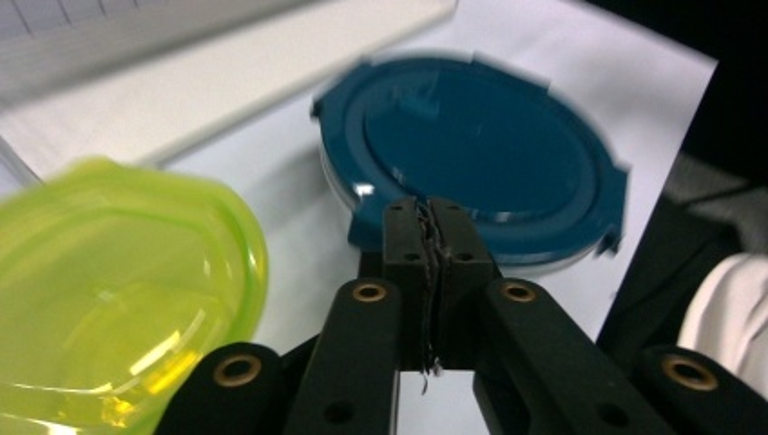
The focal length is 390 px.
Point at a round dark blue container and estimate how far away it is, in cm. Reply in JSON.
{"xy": [480, 167], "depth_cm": 18.0}
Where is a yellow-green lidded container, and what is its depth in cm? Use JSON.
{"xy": [109, 290], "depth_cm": 13.2}
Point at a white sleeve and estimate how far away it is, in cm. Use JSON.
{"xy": [725, 318], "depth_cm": 26.5}
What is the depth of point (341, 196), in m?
0.170
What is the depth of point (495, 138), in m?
0.194
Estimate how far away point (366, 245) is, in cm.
16.2
